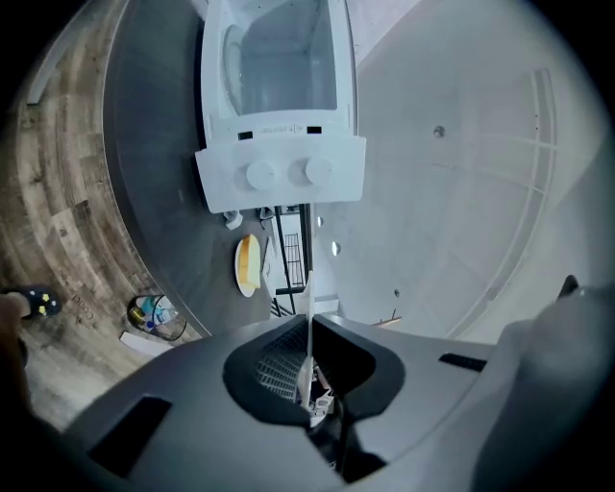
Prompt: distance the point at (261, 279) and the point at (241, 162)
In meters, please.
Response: 0.46 m.

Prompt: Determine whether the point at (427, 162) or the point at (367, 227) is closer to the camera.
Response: The point at (427, 162).

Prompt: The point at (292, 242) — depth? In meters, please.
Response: 7.44 m.

